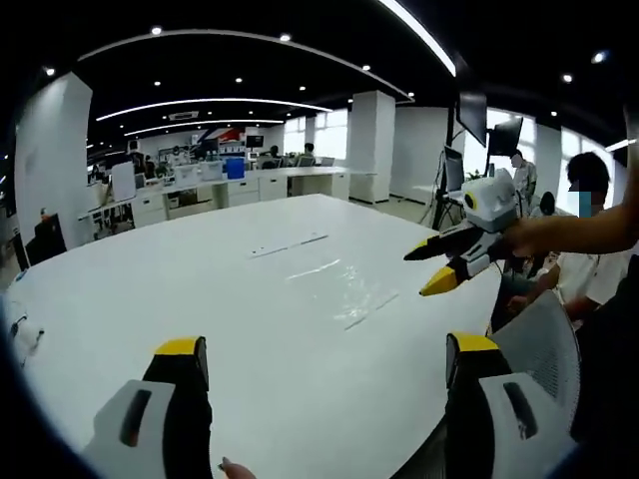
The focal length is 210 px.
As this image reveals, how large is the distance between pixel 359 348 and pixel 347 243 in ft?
1.39

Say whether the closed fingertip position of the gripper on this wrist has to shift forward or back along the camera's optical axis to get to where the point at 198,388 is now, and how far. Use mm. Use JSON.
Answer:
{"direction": "back", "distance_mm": 67}

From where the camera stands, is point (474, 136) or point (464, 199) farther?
point (474, 136)

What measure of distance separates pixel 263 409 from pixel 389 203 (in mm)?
5162

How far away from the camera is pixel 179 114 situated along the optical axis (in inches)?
173.26

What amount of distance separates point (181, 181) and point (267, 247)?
2.01 m

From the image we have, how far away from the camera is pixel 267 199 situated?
8.811 ft

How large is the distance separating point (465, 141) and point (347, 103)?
11.297 ft

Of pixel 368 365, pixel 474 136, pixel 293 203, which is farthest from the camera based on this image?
pixel 293 203

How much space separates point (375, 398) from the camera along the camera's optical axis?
8.82 inches

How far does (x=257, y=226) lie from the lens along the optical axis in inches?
32.27

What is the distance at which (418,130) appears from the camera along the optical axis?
14.925 ft

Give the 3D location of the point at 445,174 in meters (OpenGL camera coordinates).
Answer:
(0.593, 0.329, -0.888)

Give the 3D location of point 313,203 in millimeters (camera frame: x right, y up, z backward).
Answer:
(-74, 220, -1229)

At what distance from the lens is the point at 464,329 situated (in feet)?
1.09

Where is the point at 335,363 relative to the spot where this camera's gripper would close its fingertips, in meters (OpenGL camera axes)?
(0.018, -0.137, -0.159)

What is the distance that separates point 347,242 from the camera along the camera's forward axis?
710 millimetres

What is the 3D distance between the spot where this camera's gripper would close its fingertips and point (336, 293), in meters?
0.33

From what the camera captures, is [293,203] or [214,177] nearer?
[293,203]

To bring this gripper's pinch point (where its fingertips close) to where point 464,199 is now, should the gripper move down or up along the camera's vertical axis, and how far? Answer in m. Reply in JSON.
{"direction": "up", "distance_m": 0.111}

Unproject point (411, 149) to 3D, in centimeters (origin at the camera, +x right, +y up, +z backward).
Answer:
(223.1, 236.7, -479.3)

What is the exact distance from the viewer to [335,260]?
0.59 m

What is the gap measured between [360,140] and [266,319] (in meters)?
5.04

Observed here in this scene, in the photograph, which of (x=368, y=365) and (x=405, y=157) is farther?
(x=405, y=157)

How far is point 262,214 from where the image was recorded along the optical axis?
979mm

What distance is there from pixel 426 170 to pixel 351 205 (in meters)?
4.45

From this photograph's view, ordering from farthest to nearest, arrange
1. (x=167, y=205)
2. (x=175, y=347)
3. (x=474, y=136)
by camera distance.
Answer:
1. (x=167, y=205)
2. (x=474, y=136)
3. (x=175, y=347)
